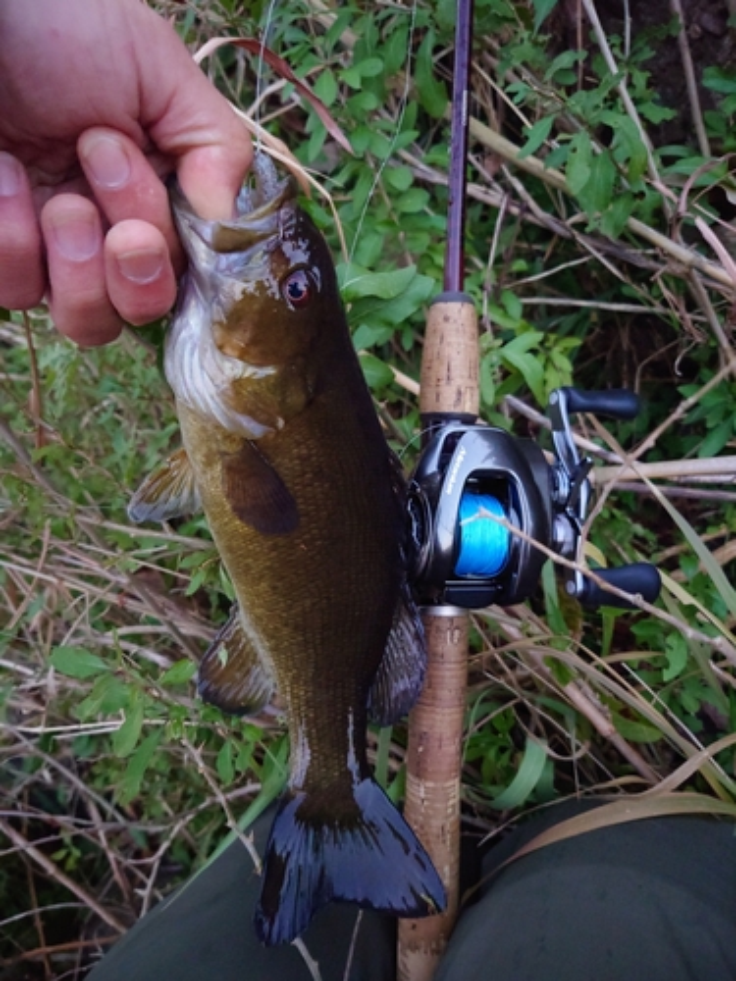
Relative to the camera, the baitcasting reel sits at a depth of 428 mm.
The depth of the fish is 421 mm.
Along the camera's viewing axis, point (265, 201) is 388 mm out.
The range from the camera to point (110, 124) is 378 mm.
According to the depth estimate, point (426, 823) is 484 mm from the camera.
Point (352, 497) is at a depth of 420 mm.
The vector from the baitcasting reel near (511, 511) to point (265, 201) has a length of 152 mm.
